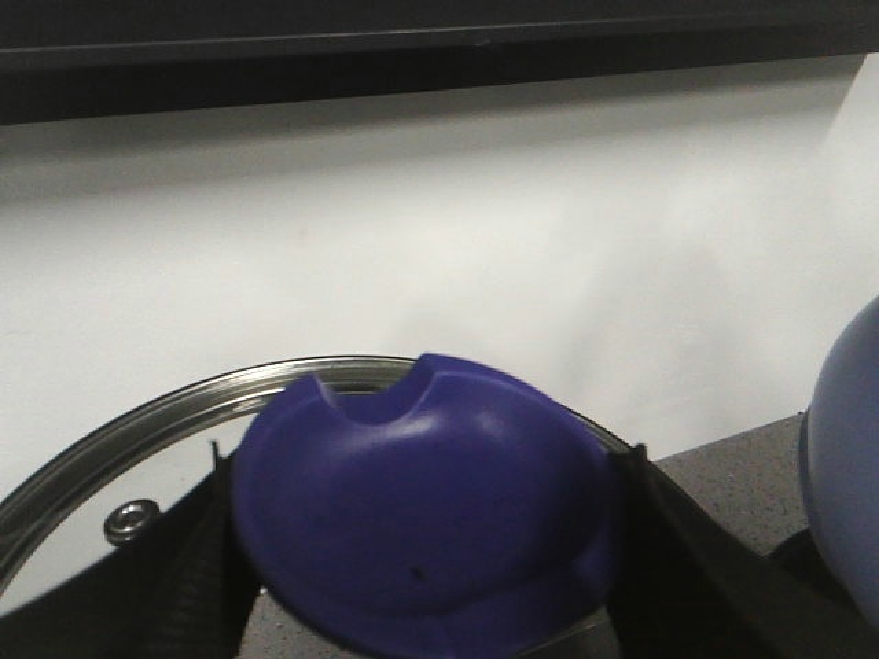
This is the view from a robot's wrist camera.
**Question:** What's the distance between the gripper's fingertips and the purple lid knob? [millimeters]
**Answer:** I'd put it at 14 millimeters.

